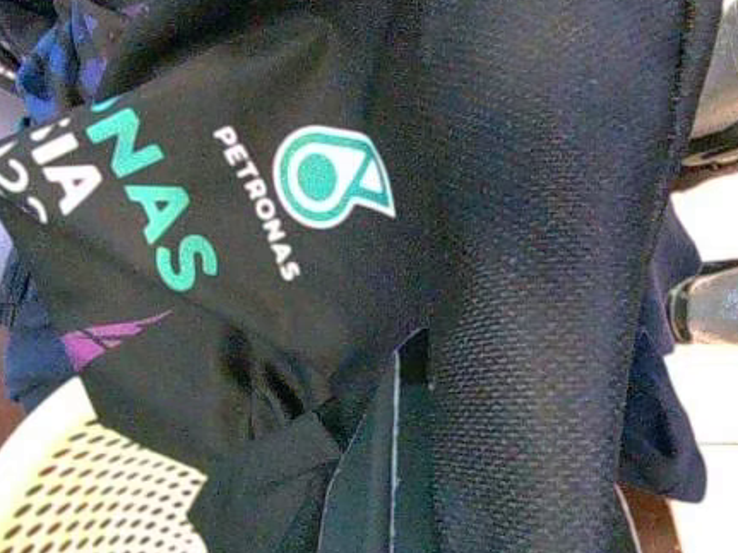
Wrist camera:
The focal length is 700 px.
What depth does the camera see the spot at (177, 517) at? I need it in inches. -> 16.3 in.
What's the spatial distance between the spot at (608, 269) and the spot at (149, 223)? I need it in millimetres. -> Estimated: 155 mm.
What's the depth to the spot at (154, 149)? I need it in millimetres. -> The spot at (154, 149) sits about 188 mm away.
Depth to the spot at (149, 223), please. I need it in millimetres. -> Maybe 192 mm.
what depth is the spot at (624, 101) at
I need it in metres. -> Close to 0.062 m.
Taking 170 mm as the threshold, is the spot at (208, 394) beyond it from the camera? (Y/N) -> Y
